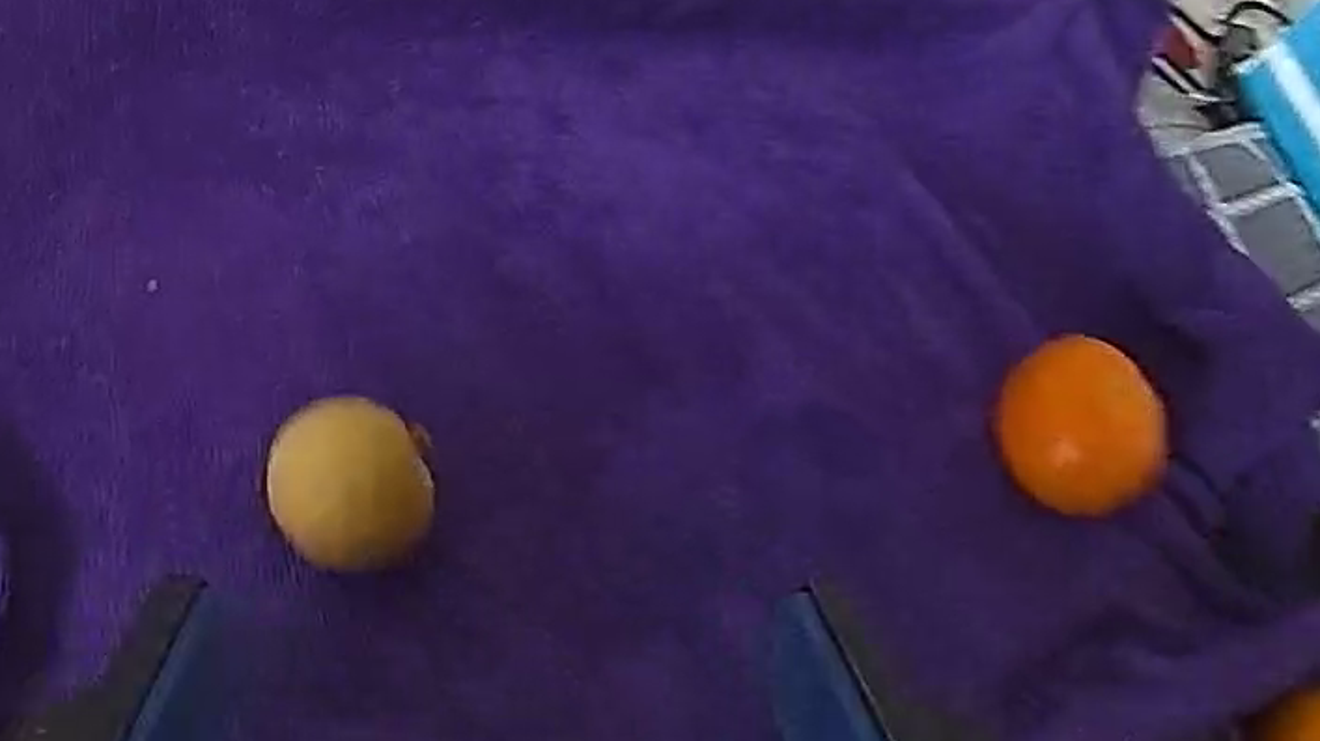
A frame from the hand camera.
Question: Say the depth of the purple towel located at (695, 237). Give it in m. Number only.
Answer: 0.255

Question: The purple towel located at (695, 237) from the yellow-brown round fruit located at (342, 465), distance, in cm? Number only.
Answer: 11.2

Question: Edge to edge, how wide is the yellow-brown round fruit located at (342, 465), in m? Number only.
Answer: 0.025

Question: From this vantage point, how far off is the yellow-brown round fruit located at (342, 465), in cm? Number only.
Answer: 17.5

